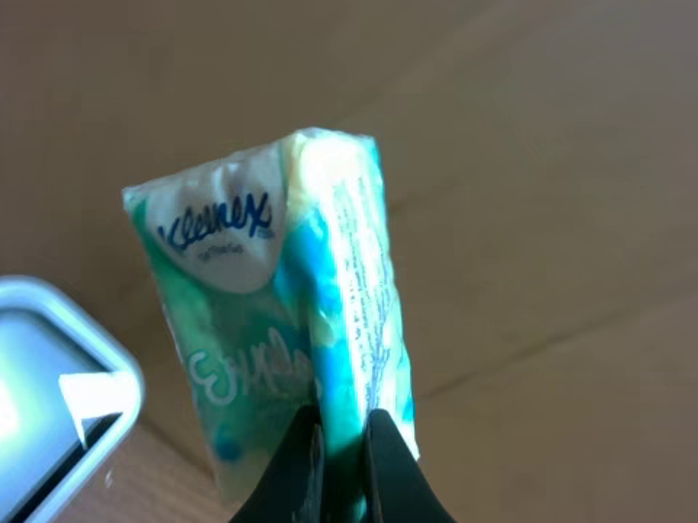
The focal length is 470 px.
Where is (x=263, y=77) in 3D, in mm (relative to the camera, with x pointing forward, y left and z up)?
(196, 35, 77)

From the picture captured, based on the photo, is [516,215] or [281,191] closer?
[281,191]

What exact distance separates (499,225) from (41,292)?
0.681 feet

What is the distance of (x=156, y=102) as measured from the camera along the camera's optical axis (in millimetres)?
213

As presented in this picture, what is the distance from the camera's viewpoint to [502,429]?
274 mm

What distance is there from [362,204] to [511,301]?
0.505 ft

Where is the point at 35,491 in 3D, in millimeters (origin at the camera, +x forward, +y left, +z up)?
(190, 125, -92)

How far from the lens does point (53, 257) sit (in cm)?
26.6

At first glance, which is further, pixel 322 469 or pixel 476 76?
pixel 476 76

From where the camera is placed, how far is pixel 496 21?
0.549ft

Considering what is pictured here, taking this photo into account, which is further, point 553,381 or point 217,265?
point 553,381

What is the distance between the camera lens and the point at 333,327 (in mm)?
79

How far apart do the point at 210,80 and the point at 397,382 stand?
158 mm

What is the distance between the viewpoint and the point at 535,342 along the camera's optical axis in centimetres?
23.7

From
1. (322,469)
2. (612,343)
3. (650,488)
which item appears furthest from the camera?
(650,488)

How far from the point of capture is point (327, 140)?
8.6cm

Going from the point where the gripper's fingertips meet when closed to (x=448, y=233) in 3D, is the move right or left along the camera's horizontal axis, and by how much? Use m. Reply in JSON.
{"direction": "right", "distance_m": 0.044}

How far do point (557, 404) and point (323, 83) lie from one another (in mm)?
206

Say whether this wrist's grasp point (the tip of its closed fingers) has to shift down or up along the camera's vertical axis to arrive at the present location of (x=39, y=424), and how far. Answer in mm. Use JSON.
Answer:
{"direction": "down", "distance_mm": 34}

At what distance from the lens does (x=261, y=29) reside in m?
0.19

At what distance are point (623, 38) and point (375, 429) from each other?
0.16 meters

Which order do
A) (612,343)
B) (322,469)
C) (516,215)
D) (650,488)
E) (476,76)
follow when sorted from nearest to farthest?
(322,469) → (476,76) → (516,215) → (612,343) → (650,488)

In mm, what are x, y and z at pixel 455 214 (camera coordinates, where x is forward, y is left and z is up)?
(209, -48, 21)

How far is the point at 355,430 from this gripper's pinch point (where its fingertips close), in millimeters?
18

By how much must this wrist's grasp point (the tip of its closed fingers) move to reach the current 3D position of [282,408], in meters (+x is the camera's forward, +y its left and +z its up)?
(-0.004, 0.014, 0.006)

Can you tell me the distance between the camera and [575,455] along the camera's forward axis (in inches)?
10.77

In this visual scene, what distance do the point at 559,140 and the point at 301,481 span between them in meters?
0.17
